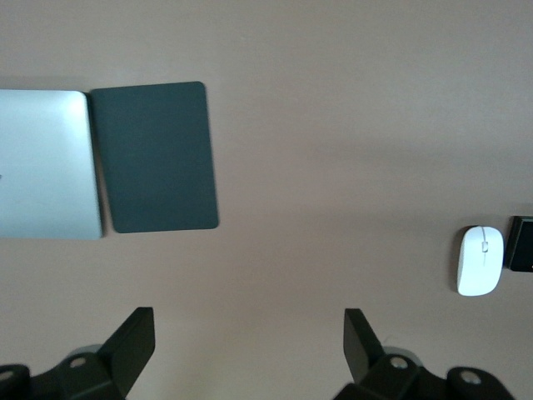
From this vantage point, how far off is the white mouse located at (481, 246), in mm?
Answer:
465 mm
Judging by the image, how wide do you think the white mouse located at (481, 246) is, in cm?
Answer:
6.2 cm
